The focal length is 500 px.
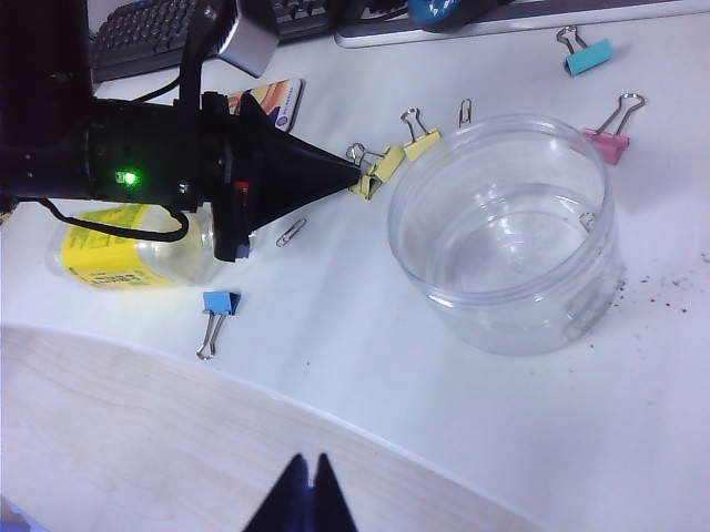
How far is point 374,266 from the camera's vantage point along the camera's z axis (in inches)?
12.57

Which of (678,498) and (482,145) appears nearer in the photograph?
(678,498)

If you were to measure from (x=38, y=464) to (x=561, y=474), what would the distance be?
1.480ft

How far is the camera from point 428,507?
29.2 centimetres

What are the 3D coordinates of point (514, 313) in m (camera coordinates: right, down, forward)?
(0.066, 0.021, 0.219)

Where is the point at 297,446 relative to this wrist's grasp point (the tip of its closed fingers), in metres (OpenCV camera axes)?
(-0.035, 0.088, 0.253)

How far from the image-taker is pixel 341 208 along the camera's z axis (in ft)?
1.172

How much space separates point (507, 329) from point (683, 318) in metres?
0.077

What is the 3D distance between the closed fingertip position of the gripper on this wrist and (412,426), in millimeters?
173

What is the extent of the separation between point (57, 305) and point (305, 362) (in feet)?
0.921

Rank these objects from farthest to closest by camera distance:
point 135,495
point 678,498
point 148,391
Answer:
point 148,391 > point 135,495 > point 678,498

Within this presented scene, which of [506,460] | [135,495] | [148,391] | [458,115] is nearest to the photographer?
[506,460]

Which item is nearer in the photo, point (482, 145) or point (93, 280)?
point (482, 145)

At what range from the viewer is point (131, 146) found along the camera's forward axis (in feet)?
0.830

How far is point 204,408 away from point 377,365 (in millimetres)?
186

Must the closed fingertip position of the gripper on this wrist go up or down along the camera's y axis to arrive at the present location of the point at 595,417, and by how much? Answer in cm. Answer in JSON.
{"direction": "down", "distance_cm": 3.1}

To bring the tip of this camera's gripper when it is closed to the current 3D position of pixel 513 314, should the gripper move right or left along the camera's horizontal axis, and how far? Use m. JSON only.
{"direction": "right", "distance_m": 0.075}

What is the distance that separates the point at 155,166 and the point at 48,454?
343 mm

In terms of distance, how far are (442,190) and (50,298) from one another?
15.18 inches

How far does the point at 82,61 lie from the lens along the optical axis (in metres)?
0.226

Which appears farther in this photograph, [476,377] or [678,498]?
[476,377]

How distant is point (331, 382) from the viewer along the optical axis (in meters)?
0.292

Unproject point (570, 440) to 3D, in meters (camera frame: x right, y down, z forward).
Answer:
(0.092, 0.078, 0.224)

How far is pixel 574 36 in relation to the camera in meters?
0.336

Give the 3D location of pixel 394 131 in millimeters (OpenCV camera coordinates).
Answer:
(24, -98, 371)

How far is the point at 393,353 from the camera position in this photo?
284 mm

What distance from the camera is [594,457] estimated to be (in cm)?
21.7
